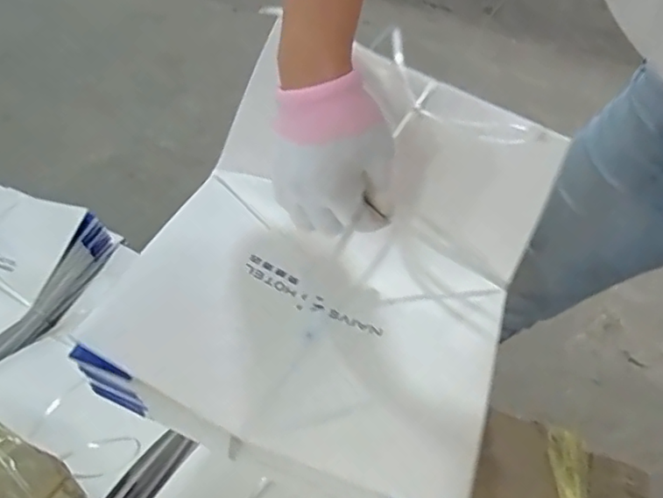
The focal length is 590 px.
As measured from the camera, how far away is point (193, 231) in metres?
0.435

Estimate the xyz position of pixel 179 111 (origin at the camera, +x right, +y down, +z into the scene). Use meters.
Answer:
(-0.391, -0.353, 1.522)

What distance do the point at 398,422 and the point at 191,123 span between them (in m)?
1.291

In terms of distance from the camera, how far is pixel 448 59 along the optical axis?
2.175 meters

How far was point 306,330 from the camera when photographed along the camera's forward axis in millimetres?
416

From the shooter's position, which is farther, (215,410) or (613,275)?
(613,275)

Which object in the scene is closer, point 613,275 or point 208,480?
point 613,275

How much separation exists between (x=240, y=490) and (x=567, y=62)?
6.961 ft

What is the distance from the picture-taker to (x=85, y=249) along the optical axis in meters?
0.896

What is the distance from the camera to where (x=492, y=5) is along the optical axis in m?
2.328

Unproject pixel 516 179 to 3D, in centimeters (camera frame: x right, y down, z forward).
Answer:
(14.8, -5.6, 47.6)

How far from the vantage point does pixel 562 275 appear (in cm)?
62.6

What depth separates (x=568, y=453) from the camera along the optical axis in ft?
2.066

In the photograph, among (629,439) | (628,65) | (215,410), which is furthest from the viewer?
(628,65)

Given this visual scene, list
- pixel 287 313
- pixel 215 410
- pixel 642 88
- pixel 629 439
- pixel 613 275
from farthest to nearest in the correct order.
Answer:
pixel 629 439 → pixel 613 275 → pixel 642 88 → pixel 287 313 → pixel 215 410

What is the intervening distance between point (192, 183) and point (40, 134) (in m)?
0.493

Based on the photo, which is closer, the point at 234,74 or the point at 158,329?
the point at 158,329

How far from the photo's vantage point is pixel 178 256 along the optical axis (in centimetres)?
41.8

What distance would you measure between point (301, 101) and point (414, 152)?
5.25 inches

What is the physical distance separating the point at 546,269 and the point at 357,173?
0.327m

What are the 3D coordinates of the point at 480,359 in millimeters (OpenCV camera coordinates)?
(106, 78, 423)

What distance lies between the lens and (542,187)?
478 mm

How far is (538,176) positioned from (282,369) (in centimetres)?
25.6
